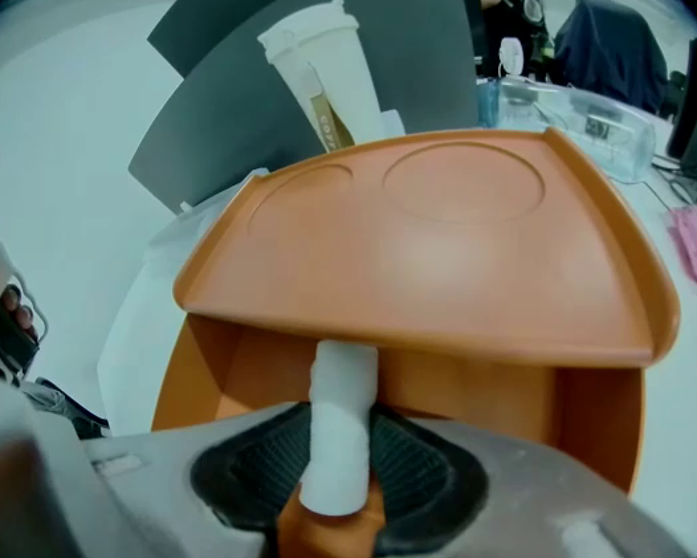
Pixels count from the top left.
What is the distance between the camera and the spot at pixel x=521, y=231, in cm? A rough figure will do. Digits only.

7

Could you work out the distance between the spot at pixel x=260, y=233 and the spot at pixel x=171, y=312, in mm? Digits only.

298

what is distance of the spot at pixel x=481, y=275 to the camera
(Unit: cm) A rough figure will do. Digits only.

7

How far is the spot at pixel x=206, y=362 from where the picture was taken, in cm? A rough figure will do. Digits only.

13

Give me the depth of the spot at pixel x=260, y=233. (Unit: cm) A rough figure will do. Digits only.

13

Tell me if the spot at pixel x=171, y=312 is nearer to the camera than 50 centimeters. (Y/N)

Y

